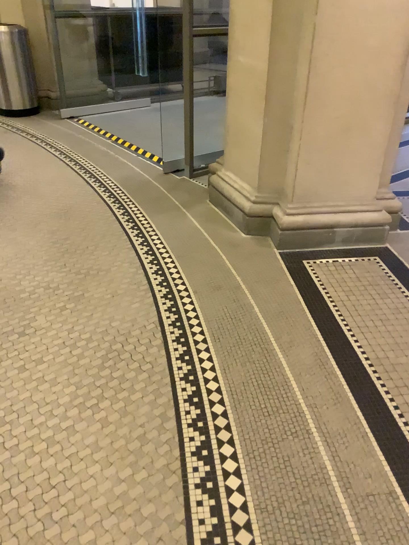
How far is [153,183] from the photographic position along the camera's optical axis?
12.7 ft

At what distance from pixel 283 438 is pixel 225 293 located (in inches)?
37.6

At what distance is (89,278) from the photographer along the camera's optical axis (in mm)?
2582

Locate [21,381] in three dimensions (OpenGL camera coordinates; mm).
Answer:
(-766, -481, -1897)

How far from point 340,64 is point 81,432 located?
2.22 metres

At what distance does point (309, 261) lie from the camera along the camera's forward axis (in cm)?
280

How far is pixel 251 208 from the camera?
10.1 ft

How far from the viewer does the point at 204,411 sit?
1.78 meters

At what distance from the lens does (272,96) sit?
2.70 meters

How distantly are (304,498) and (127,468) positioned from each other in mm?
601

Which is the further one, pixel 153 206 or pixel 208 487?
pixel 153 206

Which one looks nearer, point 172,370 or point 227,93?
point 172,370

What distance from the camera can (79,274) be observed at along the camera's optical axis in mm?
2619

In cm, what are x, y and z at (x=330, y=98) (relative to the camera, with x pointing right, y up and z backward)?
(71, 94, -252)

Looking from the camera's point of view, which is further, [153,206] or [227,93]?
[153,206]

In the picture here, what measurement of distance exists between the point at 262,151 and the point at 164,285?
110 cm

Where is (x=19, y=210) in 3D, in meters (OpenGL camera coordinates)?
(-1.37, 0.41, -3.35)

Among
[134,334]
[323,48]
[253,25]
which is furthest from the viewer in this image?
[253,25]

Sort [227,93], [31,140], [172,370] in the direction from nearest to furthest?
[172,370]
[227,93]
[31,140]

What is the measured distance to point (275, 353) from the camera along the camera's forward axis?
2064 millimetres

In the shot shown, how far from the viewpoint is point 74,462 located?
157 centimetres

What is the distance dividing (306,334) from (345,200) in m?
1.09

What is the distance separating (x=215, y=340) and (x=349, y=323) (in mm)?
689
